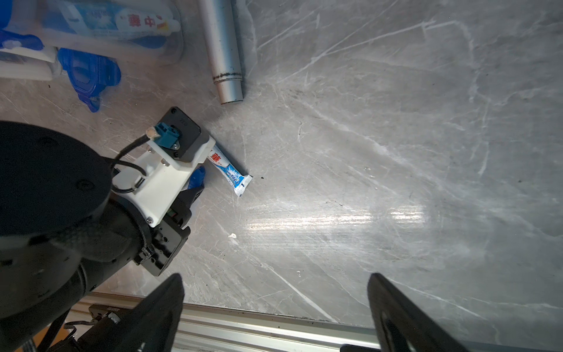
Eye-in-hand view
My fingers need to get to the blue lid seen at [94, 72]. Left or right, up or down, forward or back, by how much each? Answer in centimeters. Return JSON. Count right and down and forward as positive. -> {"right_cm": -26.1, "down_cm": -8.0, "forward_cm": 24.7}
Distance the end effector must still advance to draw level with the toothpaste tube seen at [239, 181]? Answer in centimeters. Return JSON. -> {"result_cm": 15.2}
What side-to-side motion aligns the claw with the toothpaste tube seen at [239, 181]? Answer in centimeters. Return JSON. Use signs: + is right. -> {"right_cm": -4.7}
